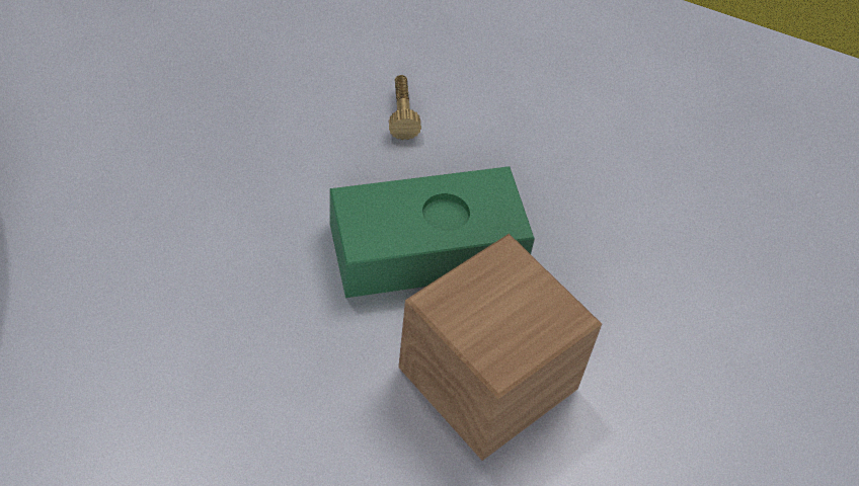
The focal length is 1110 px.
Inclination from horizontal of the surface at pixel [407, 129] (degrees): 90
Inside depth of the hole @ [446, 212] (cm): 0.3
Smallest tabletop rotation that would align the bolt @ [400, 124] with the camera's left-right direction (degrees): 86
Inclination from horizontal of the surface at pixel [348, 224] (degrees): 0
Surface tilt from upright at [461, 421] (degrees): 0
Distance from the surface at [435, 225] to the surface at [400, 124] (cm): 5.4
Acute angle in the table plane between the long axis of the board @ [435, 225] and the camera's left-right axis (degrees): 13
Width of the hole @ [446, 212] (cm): 1.6
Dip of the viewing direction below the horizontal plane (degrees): 53
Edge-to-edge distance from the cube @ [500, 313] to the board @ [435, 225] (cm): 1.1
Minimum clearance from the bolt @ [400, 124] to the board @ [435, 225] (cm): 3.4
